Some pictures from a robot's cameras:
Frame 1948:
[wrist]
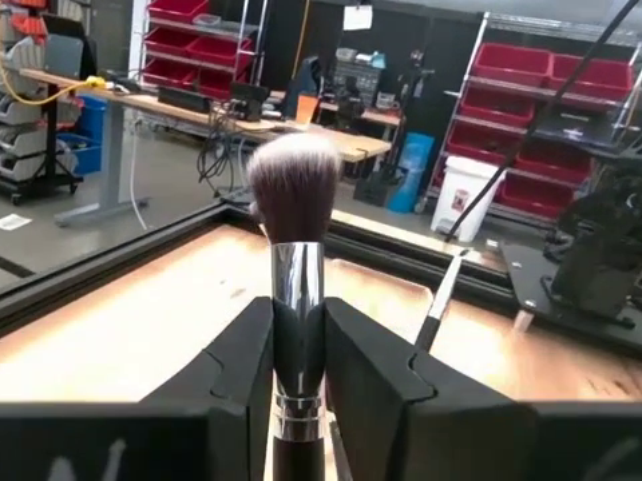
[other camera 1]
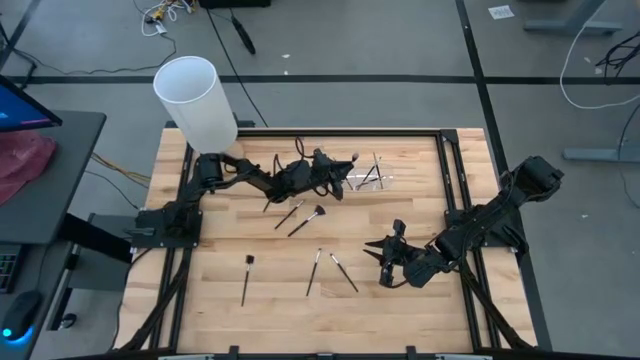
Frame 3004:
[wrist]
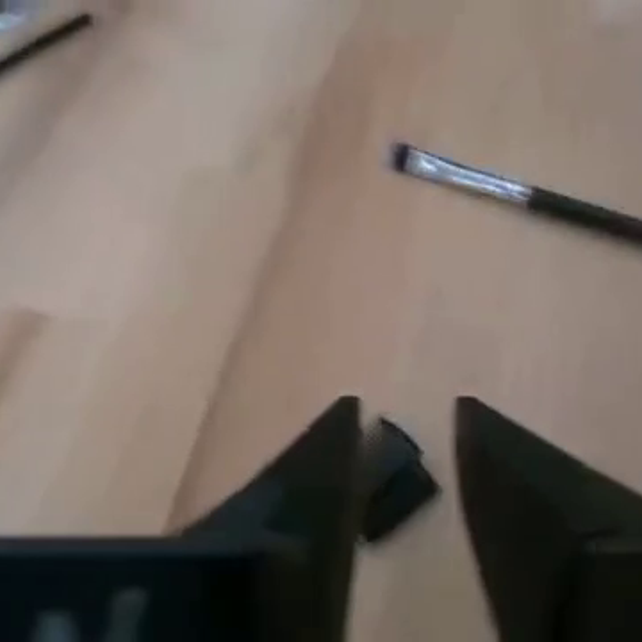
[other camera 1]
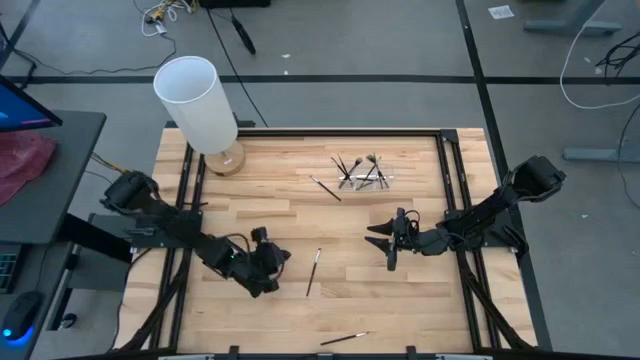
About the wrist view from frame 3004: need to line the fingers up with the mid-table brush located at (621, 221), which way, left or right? Right
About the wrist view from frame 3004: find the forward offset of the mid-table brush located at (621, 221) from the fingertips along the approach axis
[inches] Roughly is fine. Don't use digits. Three inches
